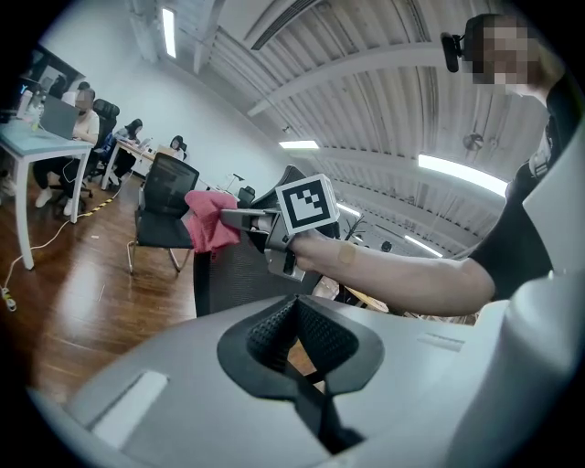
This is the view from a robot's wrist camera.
which farther the point at (181, 171) vs the point at (360, 152)	The point at (360, 152)
extra depth of the point at (310, 115) over the point at (206, 320)	216.5 centimetres
Euclidean distance the point at (360, 152) to the point at (264, 155)	250.2 centimetres
the point at (264, 155) distance from viewpoint	355.2 centimetres
viewer distance to the point at (261, 292)	36.4 centimetres
the point at (171, 181) depth	98.3 centimetres
true distance the point at (310, 115) to the point at (206, 320)	317.2 centimetres
